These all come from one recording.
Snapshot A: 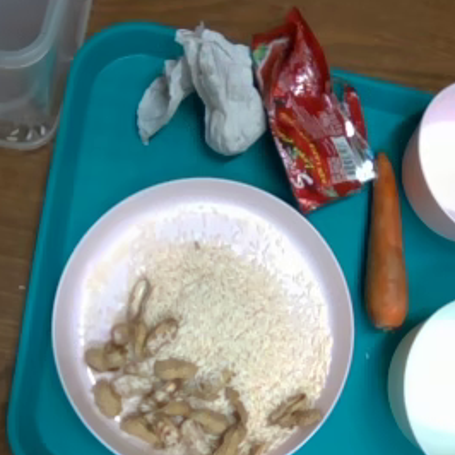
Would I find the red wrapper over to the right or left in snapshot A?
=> Right
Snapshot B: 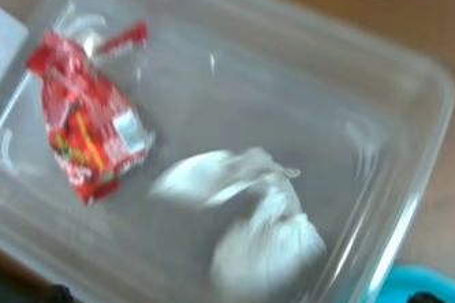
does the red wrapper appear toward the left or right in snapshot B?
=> Left
